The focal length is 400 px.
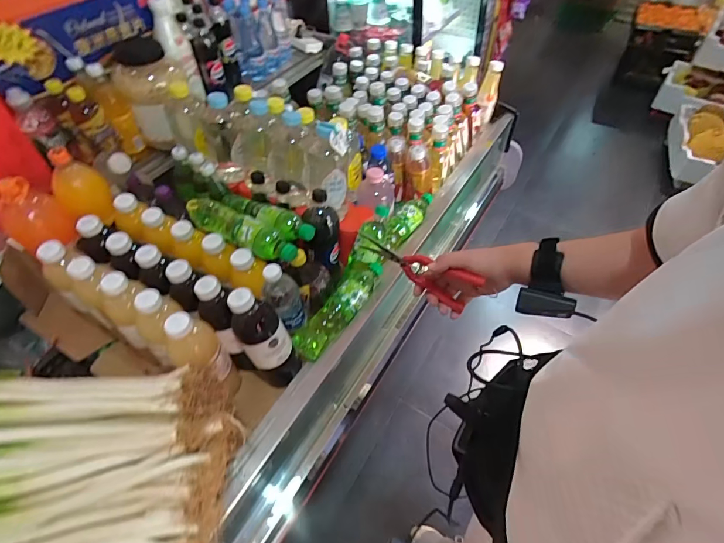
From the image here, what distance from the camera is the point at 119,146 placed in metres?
1.058

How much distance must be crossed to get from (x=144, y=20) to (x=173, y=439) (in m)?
1.144

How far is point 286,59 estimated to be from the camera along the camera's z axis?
1.553m

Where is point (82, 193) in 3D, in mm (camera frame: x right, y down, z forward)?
(-596, -165, 846)

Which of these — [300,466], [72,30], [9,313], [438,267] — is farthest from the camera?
[9,313]

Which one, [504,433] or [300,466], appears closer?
[504,433]

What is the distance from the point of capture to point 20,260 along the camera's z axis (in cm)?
89.3

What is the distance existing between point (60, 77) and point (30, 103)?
0.433 ft

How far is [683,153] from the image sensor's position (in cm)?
223.0

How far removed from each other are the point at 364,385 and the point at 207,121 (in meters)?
0.763

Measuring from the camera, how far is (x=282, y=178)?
101.3cm

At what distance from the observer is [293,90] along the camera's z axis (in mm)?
1460

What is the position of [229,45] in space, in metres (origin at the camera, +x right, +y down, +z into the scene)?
(-0.466, -0.799, 1.402)

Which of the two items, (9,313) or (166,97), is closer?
(166,97)

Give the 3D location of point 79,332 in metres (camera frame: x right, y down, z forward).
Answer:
(-0.701, 0.152, 0.986)

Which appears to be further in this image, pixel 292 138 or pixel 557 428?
pixel 292 138

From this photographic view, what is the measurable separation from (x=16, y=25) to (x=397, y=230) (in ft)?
3.199

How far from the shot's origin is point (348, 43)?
156.3 centimetres

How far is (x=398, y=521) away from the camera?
1227 millimetres

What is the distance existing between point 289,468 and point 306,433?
0.077 meters

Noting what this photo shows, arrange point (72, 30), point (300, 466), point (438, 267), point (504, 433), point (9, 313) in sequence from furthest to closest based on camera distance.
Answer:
point (9, 313) > point (72, 30) > point (300, 466) > point (438, 267) > point (504, 433)

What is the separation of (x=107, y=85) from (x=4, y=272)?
1.629 feet

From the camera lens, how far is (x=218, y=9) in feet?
4.296
